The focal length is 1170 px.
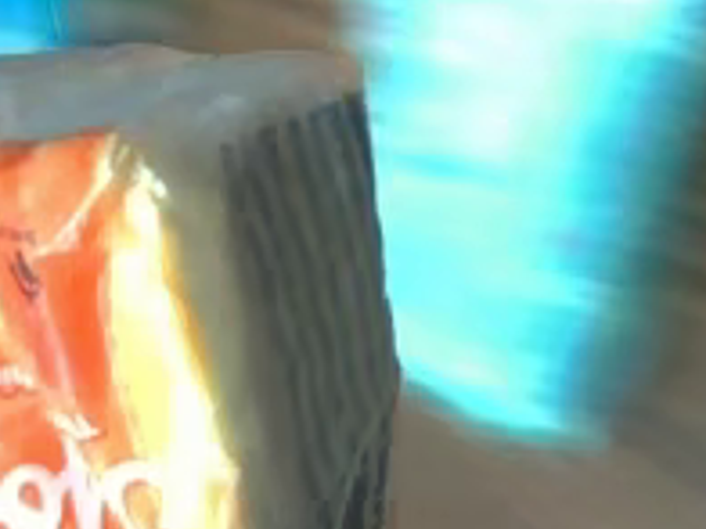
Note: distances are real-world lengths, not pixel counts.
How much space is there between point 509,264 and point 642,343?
0.106 ft

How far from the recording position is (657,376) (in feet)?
0.720

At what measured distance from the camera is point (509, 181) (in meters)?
0.206

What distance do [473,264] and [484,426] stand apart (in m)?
0.059

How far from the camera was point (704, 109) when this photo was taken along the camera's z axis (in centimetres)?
19.7

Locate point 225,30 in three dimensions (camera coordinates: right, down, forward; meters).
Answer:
(-0.035, -0.063, 0.310)

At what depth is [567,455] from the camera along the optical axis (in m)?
0.242

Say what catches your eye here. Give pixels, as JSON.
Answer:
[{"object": "orange packet", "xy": [84, 426]}]

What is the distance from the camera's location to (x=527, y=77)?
198 millimetres

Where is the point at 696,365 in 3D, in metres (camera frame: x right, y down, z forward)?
(0.060, 0.018, 0.212)

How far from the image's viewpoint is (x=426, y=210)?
221 mm

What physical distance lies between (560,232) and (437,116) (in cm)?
3.4

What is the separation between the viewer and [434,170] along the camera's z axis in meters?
0.219

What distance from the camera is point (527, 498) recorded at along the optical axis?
0.832ft
